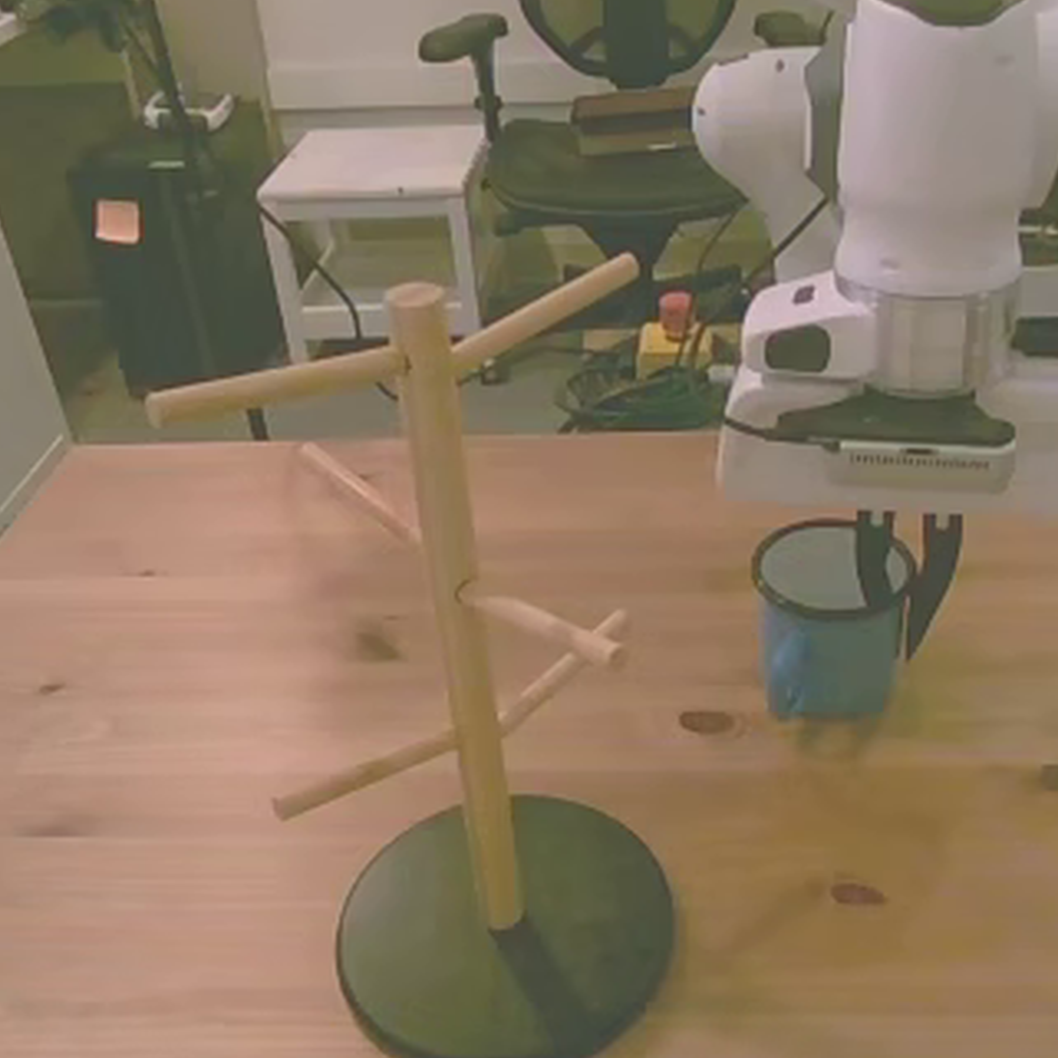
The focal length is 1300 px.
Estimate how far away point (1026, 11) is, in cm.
54.1
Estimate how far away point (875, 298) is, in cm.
58.9
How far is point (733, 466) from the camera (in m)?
0.664
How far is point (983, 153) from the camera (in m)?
0.548
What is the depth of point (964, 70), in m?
0.532
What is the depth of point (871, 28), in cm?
54.7
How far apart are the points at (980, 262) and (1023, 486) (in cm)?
12.5
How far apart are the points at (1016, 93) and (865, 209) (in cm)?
7.8
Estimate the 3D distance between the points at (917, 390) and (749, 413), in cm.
8.6
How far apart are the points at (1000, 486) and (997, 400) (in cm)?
4.7
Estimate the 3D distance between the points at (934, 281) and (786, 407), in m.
0.103
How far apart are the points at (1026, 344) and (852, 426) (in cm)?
9.1
